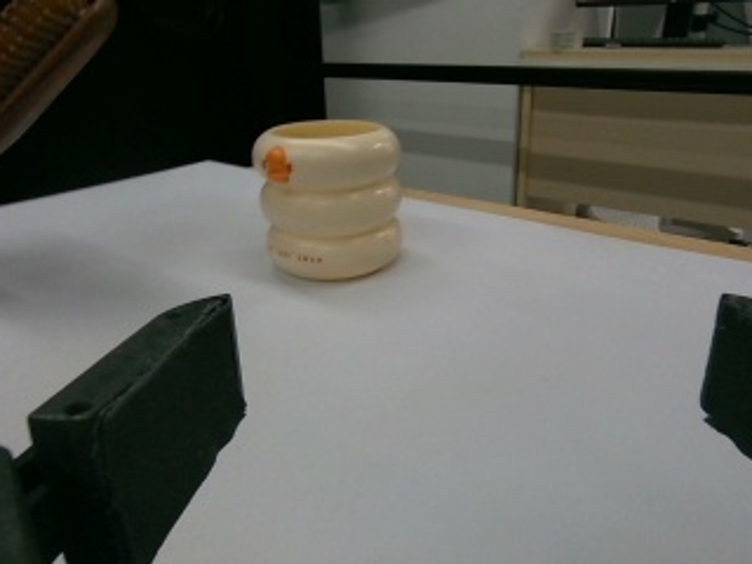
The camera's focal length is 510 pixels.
Not the length, the width: how wide is the cream ringed cup in centimetres? Round it.
Answer: About 10cm
What's the depth to the cream ringed cup in centimetres? Round it.
Answer: About 34cm
